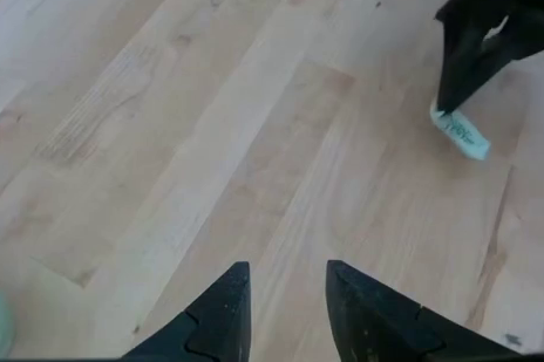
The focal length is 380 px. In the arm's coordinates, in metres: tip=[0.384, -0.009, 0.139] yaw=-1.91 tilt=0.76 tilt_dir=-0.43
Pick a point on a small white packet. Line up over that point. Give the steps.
Small white packet: pixel (462, 132)
Going straight down, the gripper lands at: (249, 325)
Offset right in the picture: about 0.167 m
Offset up in the picture: about 0.143 m
Picture right, in the arm's axes = (cos(yaw), sin(yaw)) = (cos(-1.91), sin(-1.91)) = (-0.333, -0.943)
Picture up, in the arm's axes = (-sin(yaw), cos(yaw)) = (0.943, -0.333)
Move = offset right * picture right + offset up * picture up = 0.167 * (-0.333, -0.943) + 0.143 * (0.943, -0.333) = (0.079, -0.205) m
New position = tip + move = (0.384, -0.009) + (0.079, -0.205) = (0.463, -0.214) m
Length of the move = sqrt(0.079^2 + (-0.205)^2) = 0.220 m
Already lined up (within 0.02 m)? 0.220 >= 0.02, so no
